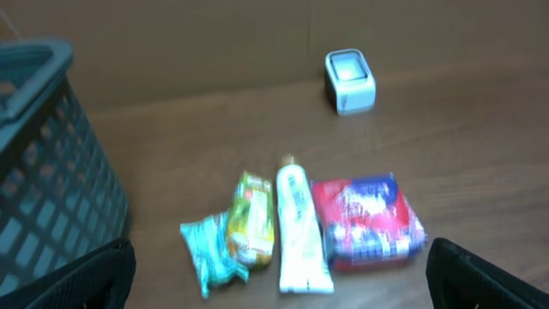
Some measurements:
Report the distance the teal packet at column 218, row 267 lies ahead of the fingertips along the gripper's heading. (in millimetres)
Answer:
The gripper's remaining advance to be level with the teal packet at column 218, row 267 is 192mm.
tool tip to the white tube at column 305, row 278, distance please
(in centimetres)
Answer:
The gap between the jaw tips and the white tube at column 305, row 278 is about 30cm.
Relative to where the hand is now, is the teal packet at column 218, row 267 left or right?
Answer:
To center on the teal packet at column 218, row 267, the arm must translate left.
